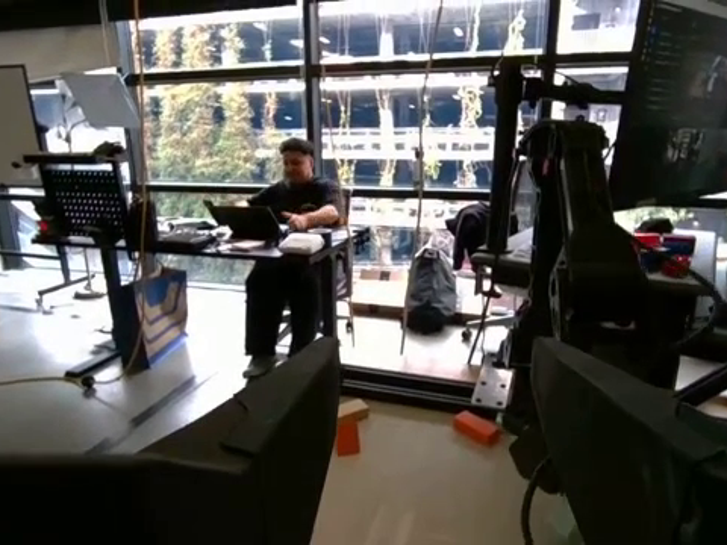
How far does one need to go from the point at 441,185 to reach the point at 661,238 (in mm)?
2313

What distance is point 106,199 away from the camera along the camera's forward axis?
2.244m

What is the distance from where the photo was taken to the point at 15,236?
14.168ft

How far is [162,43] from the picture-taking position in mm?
3541

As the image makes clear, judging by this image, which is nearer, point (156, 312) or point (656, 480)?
point (656, 480)

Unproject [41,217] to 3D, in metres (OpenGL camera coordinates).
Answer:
(-1.563, 0.268, -2.416)

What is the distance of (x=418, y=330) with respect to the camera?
3.173 m

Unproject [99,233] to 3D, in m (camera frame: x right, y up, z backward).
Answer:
(-1.236, 0.180, -2.325)

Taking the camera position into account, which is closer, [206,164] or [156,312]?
[156,312]

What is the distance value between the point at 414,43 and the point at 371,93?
405 millimetres

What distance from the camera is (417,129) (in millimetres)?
3235

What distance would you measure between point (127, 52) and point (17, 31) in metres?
0.952

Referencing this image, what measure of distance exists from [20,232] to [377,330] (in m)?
3.308

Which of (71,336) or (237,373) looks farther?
(71,336)

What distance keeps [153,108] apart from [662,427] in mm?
4121

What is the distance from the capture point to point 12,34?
3.812 m

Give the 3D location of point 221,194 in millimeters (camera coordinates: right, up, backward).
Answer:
(-1048, 578, -3678)

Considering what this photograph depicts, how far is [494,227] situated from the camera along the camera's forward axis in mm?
1060

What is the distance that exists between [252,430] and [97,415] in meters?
2.735

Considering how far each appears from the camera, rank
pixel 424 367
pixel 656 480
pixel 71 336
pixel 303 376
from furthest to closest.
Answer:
pixel 71 336
pixel 424 367
pixel 303 376
pixel 656 480

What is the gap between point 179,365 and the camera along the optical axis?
2.909m

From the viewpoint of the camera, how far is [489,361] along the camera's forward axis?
0.835m

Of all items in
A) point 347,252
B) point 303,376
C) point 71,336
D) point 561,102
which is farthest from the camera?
point 71,336
